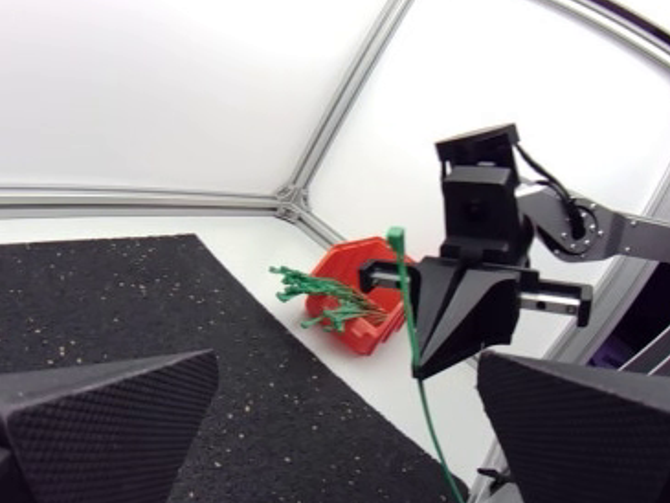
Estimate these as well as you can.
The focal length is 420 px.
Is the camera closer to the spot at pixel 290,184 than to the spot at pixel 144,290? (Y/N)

N.

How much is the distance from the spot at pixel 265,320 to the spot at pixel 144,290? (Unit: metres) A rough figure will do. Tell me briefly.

Roughly 0.18 m in a straight line.

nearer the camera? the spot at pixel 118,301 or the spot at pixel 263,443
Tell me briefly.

The spot at pixel 263,443 is nearer the lens.

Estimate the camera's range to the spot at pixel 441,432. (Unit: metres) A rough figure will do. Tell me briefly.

It's roughly 0.56 m from the lens.

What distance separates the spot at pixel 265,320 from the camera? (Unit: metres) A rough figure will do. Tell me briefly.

Roughly 0.59 m from the viewpoint.

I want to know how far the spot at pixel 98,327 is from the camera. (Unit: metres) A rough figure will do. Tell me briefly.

Approximately 0.40 m.

